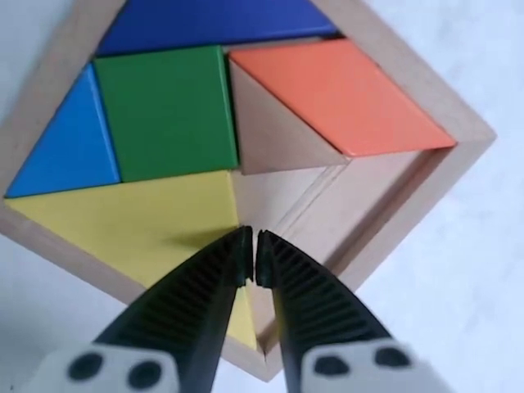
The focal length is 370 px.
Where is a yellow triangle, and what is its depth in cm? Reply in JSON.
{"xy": [140, 225], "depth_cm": 12.3}
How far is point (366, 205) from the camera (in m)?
0.132
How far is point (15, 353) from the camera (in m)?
0.135
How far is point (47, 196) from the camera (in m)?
0.117
